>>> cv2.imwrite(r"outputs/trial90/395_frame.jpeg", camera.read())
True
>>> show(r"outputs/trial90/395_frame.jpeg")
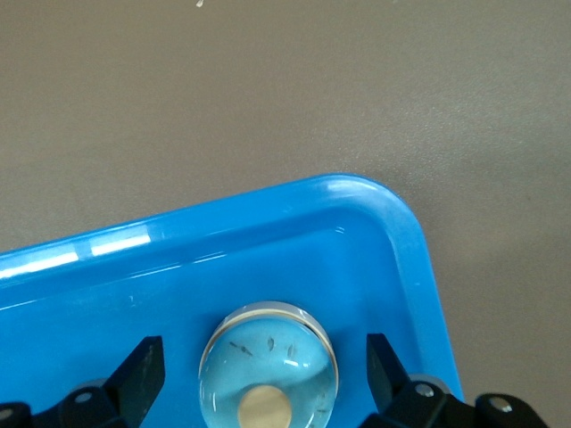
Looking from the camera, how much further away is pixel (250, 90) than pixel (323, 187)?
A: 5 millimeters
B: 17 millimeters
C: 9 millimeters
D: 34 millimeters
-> D
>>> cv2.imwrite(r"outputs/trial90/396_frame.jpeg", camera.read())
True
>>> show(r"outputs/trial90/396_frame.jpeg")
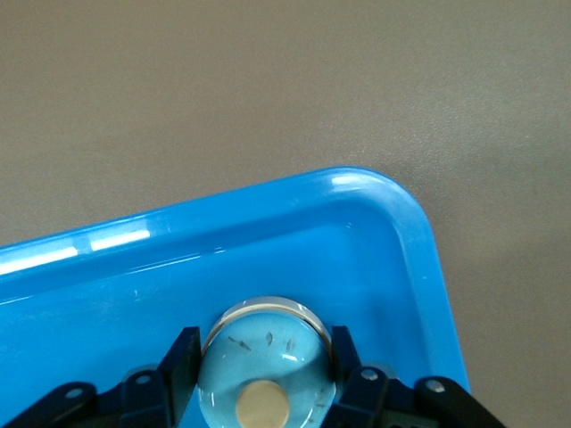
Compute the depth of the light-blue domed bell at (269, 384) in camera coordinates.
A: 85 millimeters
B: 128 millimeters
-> B
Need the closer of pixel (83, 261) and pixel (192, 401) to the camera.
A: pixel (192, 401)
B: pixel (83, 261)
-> B
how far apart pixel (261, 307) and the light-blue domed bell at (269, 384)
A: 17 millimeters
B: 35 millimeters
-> B
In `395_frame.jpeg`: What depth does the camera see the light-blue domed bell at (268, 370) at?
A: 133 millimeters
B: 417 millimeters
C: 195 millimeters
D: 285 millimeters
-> A
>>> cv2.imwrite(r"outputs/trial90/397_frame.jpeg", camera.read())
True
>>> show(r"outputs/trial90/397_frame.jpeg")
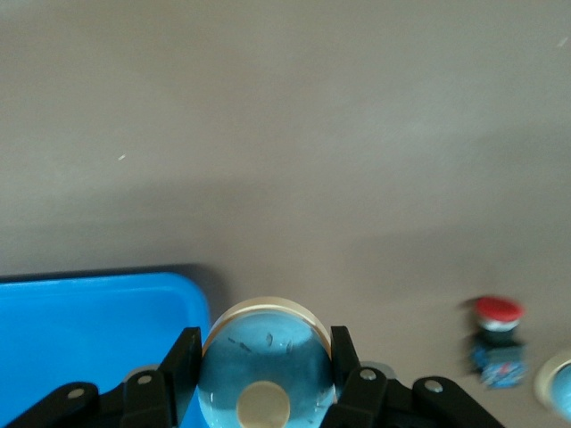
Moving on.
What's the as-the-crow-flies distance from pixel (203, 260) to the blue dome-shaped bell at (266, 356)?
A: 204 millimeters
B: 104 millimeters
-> A
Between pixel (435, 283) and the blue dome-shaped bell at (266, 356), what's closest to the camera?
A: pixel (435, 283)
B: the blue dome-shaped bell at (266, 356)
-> B
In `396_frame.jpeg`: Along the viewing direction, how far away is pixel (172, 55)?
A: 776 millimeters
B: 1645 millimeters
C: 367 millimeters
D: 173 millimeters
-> D
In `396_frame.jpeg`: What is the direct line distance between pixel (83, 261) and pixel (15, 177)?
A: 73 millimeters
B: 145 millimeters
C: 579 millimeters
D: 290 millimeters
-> A
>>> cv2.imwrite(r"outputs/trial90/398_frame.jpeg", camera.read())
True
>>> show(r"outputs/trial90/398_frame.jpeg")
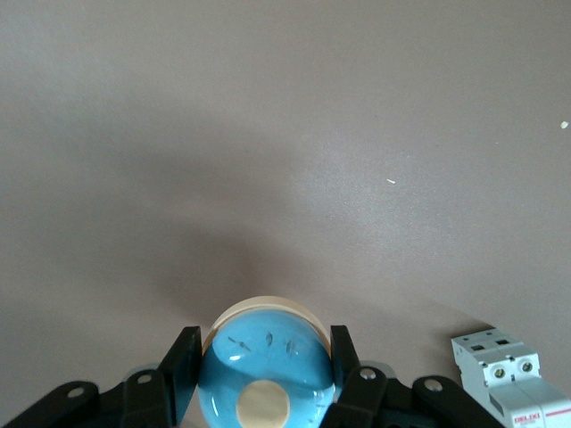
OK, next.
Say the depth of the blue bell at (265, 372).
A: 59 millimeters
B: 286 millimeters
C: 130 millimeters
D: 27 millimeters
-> C
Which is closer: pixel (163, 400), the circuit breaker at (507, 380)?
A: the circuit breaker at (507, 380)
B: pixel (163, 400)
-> B
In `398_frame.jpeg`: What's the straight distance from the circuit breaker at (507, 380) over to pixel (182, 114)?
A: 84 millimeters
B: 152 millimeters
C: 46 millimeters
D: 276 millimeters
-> D
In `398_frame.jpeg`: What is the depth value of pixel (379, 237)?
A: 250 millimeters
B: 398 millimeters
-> A
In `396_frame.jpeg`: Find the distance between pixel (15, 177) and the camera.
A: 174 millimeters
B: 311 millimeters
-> A
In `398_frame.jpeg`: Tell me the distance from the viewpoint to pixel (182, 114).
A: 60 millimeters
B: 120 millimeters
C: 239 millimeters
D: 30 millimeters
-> C
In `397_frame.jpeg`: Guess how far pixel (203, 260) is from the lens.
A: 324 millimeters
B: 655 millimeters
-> A
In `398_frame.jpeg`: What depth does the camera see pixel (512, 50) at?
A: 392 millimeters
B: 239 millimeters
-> B
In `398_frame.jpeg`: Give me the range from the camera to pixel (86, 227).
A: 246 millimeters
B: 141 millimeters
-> A
